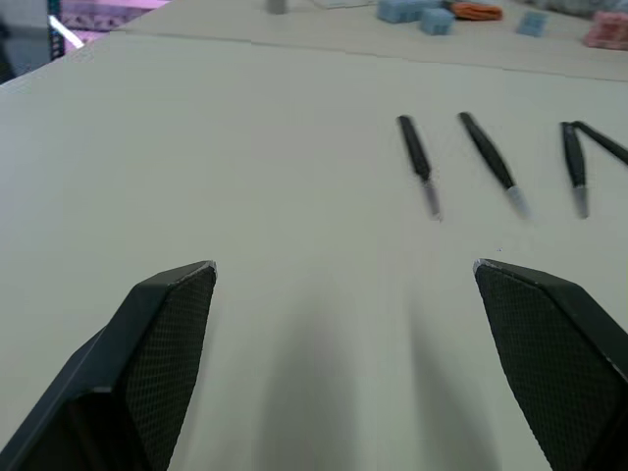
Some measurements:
**Question:** Between the surface at [490, 201] and the surface at [578, 295], which is at greater depth?
(A) the surface at [578, 295]
(B) the surface at [490, 201]
**Answer:** (B)

**Question:** depth of the surface at [392, 416]
(A) 4.1 centimeters
(B) 19.0 centimeters
(C) 11.4 centimeters
(D) 6.8 centimeters
**Answer:** (C)

**Question:** How much greater is the camera distance to the surface at [290, 434] than to the surface at [168, 400]?
(A) 3.8 centimeters
(B) 7.5 centimeters
**Answer:** (A)

**Question:** Give me the range from the camera to the surface at [292, 330].
(A) 28.5 centimeters
(B) 13.4 centimeters
**Answer:** (B)

**Question:** What's the range from the camera to the surface at [542, 228]?
(A) 18.4 centimeters
(B) 40.2 centimeters
(C) 12.4 centimeters
(D) 27.2 centimeters
**Answer:** (A)

**Question:** How far is the surface at [542, 228] away from the surface at [168, 400]?
(A) 7.6 centimeters
(B) 4.9 centimeters
(C) 11.7 centimeters
(D) 18.1 centimeters
**Answer:** (D)

